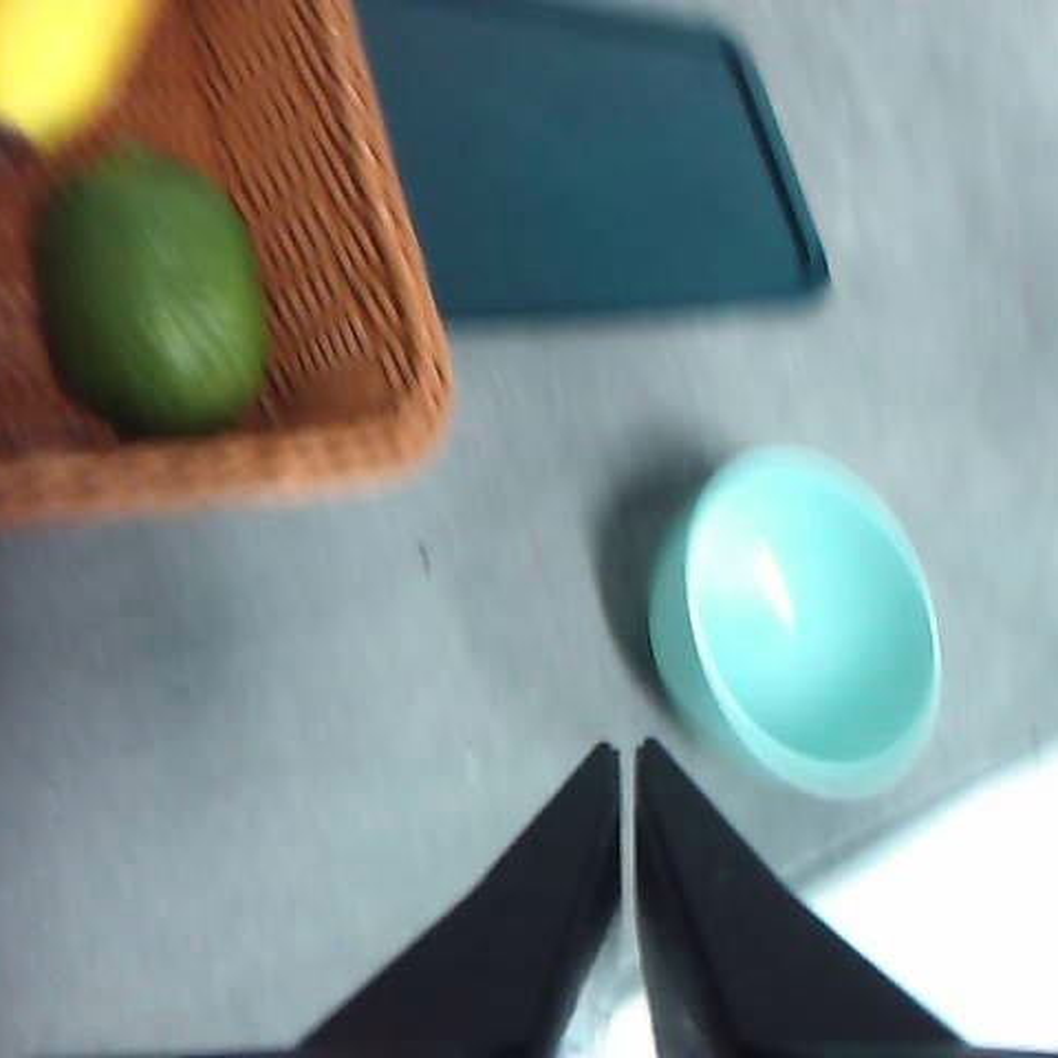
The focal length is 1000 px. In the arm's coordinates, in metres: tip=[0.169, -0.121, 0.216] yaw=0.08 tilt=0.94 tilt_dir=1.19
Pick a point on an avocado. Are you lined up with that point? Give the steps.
Avocado: at (150, 287)
Going straight down, the gripper lands at: (258, 908)
Error right in the image: about -0.064 m
Error up in the image: about 0.144 m
Image right, in the arm's axes = (cos(yaw), sin(yaw)) = (cos(0.08), sin(0.08)) = (0.997, 0.080)
Image up, in the arm's axes = (-sin(yaw), cos(yaw)) = (-0.080, 0.997)
Move = error right * image right + error up * image up = -0.064 * (0.997, 0.080) + 0.144 * (-0.080, 0.997) = (-0.075, 0.138) m
Goal = tip + move = (0.169, -0.121) + (-0.075, 0.138) = (0.094, 0.017) m
Distance to move = sqrt((-0.075)^2 + 0.138^2) = 0.157 m
Lined up (within 0.02 m)? 0.157 >= 0.02, so no
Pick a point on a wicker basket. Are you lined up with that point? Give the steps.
Wicker basket: at (338, 245)
Going straight down, the gripper lands at: (258, 908)
Error right in the image: about -0.018 m (measured in the arm's xy plane; from this camera angle, the point appears right of the landing spot)
Error up in the image: about 0.185 m
Image right, in the arm's axes = (cos(yaw), sin(yaw)) = (cos(0.08), sin(0.08)) = (0.997, 0.080)
Image up, in the arm's axes = (-sin(yaw), cos(yaw)) = (-0.080, 0.997)
Move = error right * image right + error up * image up = -0.018 * (0.997, 0.080) + 0.185 * (-0.080, 0.997) = (-0.033, 0.183) m
Goal = tip + move = (0.169, -0.121) + (-0.033, 0.183) = (0.136, 0.062) m
Distance to move = sqrt((-0.033)^2 + 0.183^2) = 0.186 m
Lined up (within 0.02 m)? 0.186 >= 0.02, so no
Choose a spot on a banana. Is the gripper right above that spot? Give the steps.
Banana: at (45, 58)
Going straight down, the gripper lands at: (258, 908)
Error right in the image: about -0.103 m
Error up in the image: about 0.208 m
Image right, in the arm's axes = (cos(yaw), sin(yaw)) = (cos(0.08), sin(0.08)) = (0.997, 0.080)
Image up, in the arm's axes = (-sin(yaw), cos(yaw)) = (-0.080, 0.997)
Move = error right * image right + error up * image up = -0.103 * (0.997, 0.080) + 0.208 * (-0.080, 0.997) = (-0.119, 0.199) m
Goal = tip + move = (0.169, -0.121) + (-0.119, 0.199) = (0.050, 0.078) m
Distance to move = sqrt((-0.119)^2 + 0.199^2) = 0.232 m
Lined up (within 0.02 m)? 0.232 >= 0.02, so no
